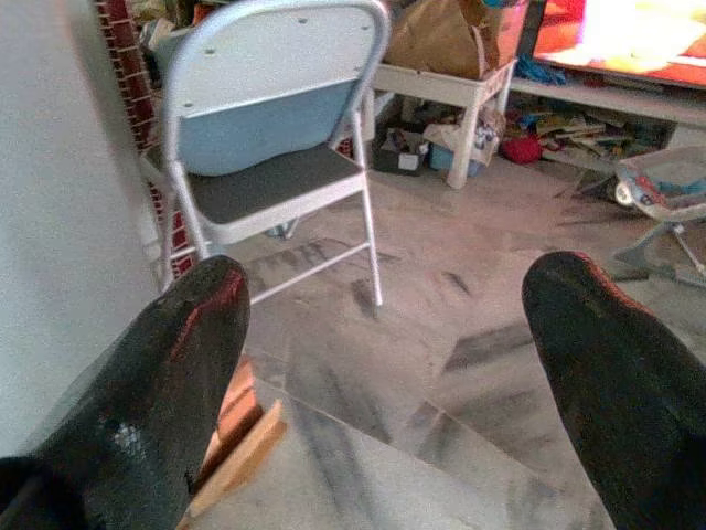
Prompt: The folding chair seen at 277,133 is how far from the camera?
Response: About 868 mm from the camera.

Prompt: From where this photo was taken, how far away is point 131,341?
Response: I'd estimate 66 mm.

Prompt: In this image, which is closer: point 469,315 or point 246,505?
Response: It's point 246,505.

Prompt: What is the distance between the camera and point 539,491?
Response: Somewhere near 807 mm.

